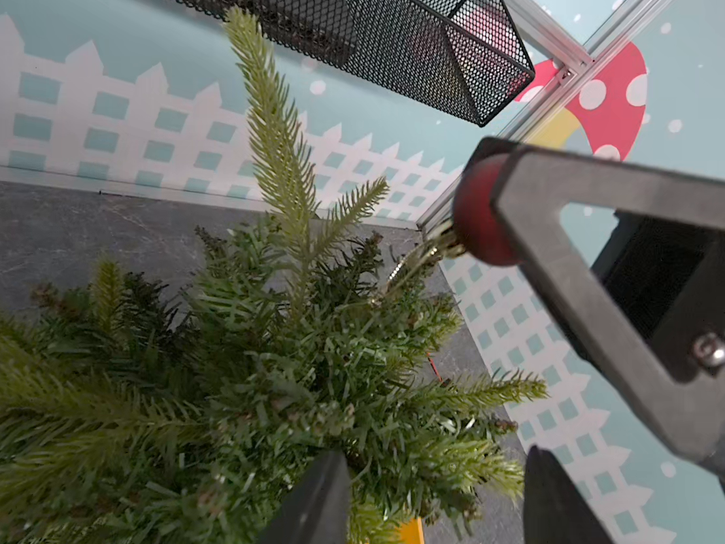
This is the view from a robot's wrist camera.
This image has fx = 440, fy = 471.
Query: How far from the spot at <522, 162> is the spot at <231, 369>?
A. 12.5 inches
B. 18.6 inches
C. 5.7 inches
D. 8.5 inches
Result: C. 5.7 inches
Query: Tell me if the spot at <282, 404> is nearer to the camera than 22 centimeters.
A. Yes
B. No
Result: A. Yes
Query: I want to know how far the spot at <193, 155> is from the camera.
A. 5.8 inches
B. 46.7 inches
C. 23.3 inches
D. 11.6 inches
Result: C. 23.3 inches
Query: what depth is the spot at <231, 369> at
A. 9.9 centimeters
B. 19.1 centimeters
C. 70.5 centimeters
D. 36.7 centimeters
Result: B. 19.1 centimeters
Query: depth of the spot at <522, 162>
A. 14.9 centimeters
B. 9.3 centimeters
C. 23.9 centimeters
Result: B. 9.3 centimeters
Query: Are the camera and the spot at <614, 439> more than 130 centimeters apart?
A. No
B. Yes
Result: A. No
